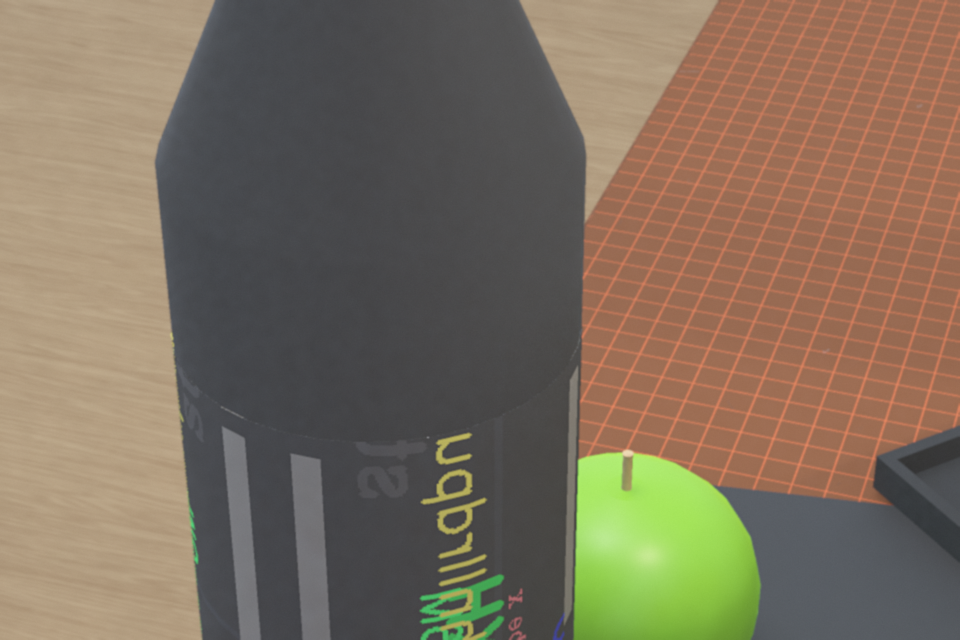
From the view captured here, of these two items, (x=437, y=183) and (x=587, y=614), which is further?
(x=587, y=614)

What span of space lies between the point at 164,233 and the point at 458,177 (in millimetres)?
58

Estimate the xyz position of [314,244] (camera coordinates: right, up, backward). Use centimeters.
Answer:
(-2.7, 1.2, -34.7)

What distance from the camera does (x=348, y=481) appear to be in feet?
1.220

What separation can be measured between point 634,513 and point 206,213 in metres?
0.172

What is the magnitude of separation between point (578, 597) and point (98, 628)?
3.882ft

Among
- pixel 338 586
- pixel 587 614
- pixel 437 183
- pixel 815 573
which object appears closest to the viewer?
pixel 437 183

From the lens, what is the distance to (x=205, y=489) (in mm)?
394

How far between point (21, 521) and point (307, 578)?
1.383m

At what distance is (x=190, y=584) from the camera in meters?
1.658

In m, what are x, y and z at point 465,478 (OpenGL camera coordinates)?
(-0.003, -0.028, -0.376)

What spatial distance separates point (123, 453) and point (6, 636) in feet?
0.766

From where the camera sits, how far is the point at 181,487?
1759 millimetres

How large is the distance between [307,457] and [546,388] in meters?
0.044

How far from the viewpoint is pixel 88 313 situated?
1.975m

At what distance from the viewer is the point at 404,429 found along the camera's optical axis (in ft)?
1.201

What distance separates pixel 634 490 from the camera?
50.0 centimetres

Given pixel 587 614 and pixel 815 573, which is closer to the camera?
pixel 587 614

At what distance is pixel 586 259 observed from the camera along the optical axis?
70.3cm

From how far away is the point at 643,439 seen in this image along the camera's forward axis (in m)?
0.621

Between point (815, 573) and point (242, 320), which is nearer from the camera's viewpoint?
point (242, 320)

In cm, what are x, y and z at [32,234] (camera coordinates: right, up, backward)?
(-43.7, 8.3, -209.2)

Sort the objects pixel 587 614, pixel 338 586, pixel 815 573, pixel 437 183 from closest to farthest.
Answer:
pixel 437 183
pixel 338 586
pixel 587 614
pixel 815 573
